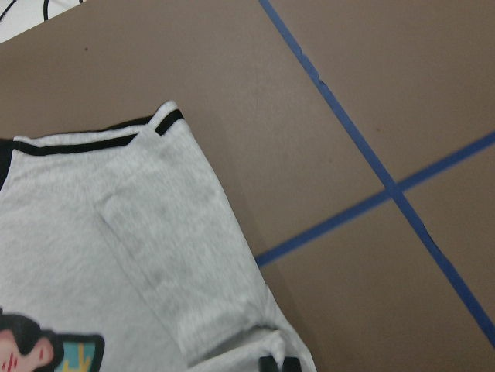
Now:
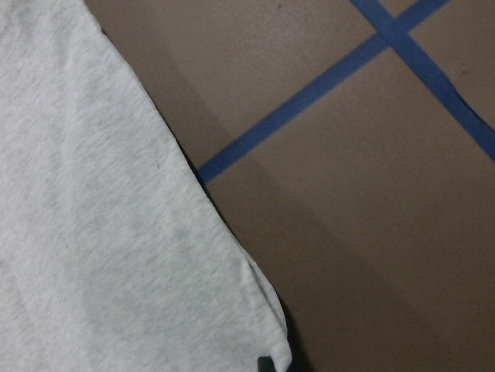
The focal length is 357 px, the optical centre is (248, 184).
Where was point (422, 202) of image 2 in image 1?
[403, 293]
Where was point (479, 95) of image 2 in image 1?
[439, 237]
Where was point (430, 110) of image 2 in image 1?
[412, 240]
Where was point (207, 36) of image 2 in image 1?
[283, 167]
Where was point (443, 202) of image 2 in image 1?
[415, 295]
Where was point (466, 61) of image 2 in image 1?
[433, 216]
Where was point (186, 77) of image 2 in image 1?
[266, 189]
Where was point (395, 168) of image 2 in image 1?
[389, 270]
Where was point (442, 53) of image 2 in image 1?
[420, 209]
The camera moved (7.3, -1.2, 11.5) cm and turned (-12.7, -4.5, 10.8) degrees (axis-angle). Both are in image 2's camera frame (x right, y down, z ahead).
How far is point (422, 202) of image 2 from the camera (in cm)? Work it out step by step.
Same point in image 1: (403, 293)
Lens distortion: small
Without the rotation = (403, 293) rotated by (12.7, 4.5, -10.8) degrees = (442, 180)
Parallax in y = 180 - 202 = -22 px
Pixels from centre = 180 - 184 = -4 px
Depth = (focal length * move down - pixels from centre * move ahead) / parallax = (357 * (-1.2) - (-4) * 11.5) / (-22) = (-428.4 - (-46)) / (-22) = -382.4 / (-22) = 17.4 cm
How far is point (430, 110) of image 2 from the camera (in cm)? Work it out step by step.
Same point in image 1: (412, 240)
Lens distortion: small
Without the rotation = (412, 240) rotated by (12.7, 4.5, -10.8) degrees = (448, 126)
Parallax in x = 448 - 430 = 18 px
Pixels from centre = 448 - 248 = 200 px
Depth = (focal length * move right - pixels from centre * move ahead) / parallax = (357 * 7.3 - 200 * 11.5) / 18 = (2606.1 - 2300) / 18 = 306.1 / 18 = 17.0 cm
